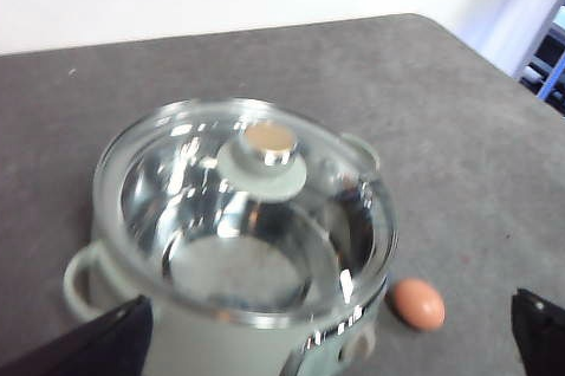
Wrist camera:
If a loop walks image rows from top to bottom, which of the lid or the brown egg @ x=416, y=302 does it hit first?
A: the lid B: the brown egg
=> A
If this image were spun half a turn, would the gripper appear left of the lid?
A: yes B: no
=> A
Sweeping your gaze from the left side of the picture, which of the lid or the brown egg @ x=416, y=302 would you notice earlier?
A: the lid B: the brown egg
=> A
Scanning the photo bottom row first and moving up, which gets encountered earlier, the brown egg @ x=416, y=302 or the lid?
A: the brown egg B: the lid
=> A
